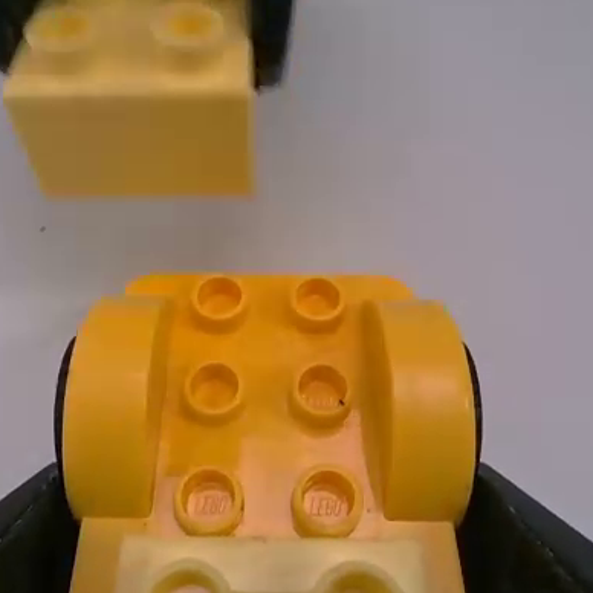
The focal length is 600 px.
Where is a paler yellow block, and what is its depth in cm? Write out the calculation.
Pixel: (130, 87)
Opposite edges: (9, 74), (251, 71)
Apparent size = √((251 − 9)² + (74 − 71)²) = 242 px
Real size ≈ 3.1 cm
Depth = focal length × real size / apparent size = 600 × 3.1 / 242 = 7.7 cm
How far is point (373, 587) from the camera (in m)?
0.063
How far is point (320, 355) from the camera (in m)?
0.093
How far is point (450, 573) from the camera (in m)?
0.076
